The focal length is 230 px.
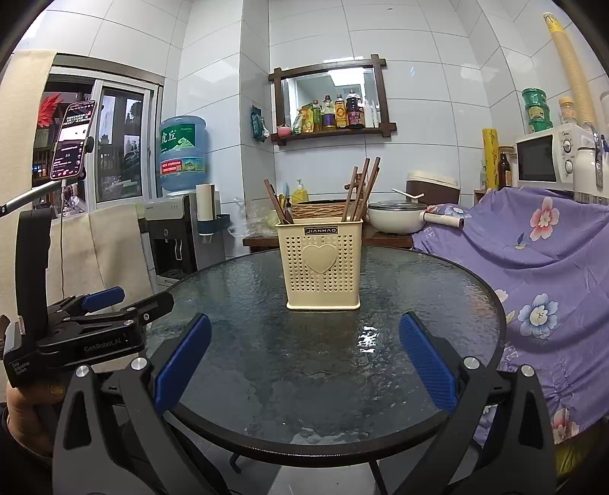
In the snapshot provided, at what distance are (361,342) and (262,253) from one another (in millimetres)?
588

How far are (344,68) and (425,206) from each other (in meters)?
1.025

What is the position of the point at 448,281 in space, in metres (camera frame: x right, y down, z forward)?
(0.331, 0.083, 0.458)

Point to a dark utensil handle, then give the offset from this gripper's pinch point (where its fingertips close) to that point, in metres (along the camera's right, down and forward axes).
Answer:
(275, 201), offset (-0.053, -0.116, 0.286)

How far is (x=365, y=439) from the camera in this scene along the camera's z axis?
15.3 cm

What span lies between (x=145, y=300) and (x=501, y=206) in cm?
121.8

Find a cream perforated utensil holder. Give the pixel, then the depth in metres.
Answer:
(324,263), 0.384 metres

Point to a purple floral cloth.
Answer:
(544, 259)

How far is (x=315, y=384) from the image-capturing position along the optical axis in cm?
23.5

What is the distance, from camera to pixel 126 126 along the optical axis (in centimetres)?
89.4

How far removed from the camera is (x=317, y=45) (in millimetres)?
1174

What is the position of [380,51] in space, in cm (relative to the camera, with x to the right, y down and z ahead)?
(49.4, -126.7, 107.5)

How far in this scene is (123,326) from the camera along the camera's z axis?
0.100 m

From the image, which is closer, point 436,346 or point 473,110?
point 436,346

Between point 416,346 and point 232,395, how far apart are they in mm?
219

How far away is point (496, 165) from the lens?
89.8 centimetres

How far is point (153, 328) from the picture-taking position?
1.147 feet

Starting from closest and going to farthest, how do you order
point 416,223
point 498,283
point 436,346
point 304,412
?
point 436,346 → point 304,412 → point 498,283 → point 416,223

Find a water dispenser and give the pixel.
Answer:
(171, 232)

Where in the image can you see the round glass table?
[419, 289]

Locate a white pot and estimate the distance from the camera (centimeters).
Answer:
(396,219), 92.0 centimeters

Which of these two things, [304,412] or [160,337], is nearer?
[304,412]

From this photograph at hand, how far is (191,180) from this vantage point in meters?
1.038
